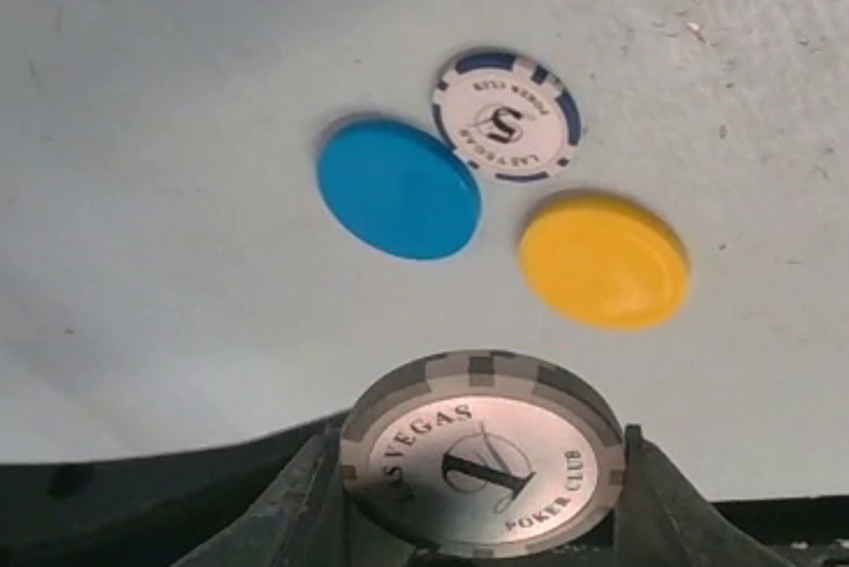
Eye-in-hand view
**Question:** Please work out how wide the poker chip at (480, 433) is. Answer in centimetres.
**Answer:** Best guess: 3.8 cm.

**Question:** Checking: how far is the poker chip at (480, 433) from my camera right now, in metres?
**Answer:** Around 0.132 m.

